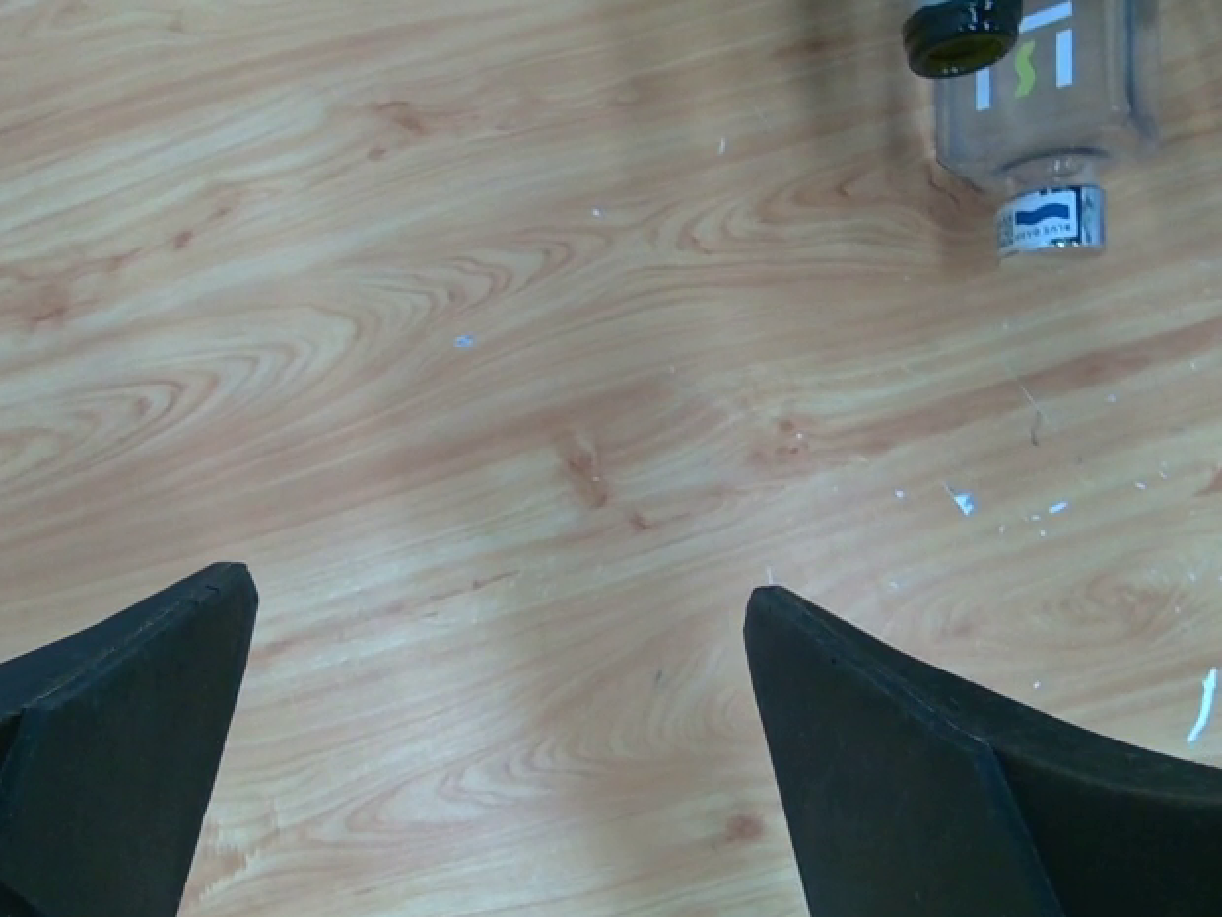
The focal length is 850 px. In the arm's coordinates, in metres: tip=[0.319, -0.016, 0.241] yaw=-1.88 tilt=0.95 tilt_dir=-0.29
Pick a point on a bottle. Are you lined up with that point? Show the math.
Bottle: at (1045, 119)
Where the gripper would land if lowered straight down: (516, 565)
Error right in the image ≈ 0.179 m
Error up in the image ≈ 0.156 m
Image right, in the arm's axes = (cos(yaw), sin(yaw)) = (cos(-1.88), sin(-1.88)) = (-0.304, -0.953)
Image up, in the arm's axes = (-sin(yaw), cos(yaw)) = (0.953, -0.304)
Move = error right × image right + error up × image up = 0.179 × (-0.304, -0.953) + 0.156 × (0.953, -0.304) = (0.094, -0.218) m
Goal = tip + move = (0.319, -0.016) + (0.094, -0.218) = (0.413, -0.234) m
Length of the move = √(0.094² + (-0.218)²) = 0.237 m
Lined up (within 0.02 m)? 0.237 ≥ 0.02, so no
